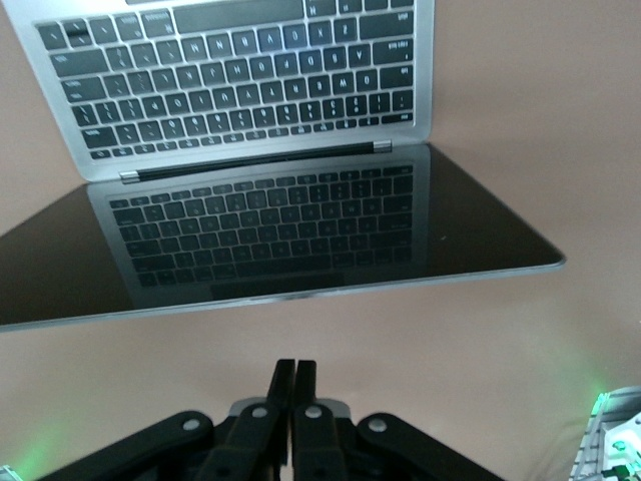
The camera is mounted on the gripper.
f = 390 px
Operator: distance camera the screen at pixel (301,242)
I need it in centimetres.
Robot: It's about 20.2cm away.
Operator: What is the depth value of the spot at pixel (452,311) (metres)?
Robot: It's about 0.436m away.
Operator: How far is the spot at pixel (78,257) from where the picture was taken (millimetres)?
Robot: About 209mm from the camera.
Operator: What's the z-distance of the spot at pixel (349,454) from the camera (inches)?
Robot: 4.2in.
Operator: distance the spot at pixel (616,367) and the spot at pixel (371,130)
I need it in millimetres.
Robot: Just about 461mm.
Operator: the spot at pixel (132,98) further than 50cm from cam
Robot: nope
